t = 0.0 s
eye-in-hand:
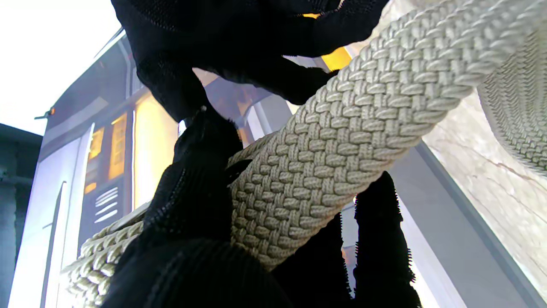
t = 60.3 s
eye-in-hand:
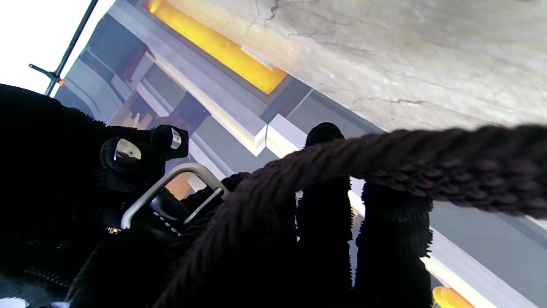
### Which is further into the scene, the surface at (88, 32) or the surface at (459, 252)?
surface at (88, 32)

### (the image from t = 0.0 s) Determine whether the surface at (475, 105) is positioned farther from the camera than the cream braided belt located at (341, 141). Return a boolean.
True

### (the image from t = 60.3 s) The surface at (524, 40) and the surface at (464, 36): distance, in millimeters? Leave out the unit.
28

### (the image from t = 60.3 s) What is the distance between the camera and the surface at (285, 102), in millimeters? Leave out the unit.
497

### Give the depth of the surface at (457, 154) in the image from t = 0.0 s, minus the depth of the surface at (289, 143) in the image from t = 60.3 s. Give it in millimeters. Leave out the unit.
-152

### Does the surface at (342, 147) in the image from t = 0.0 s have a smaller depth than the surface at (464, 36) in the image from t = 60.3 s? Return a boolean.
True

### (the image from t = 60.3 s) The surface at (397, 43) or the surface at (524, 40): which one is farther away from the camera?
surface at (397, 43)

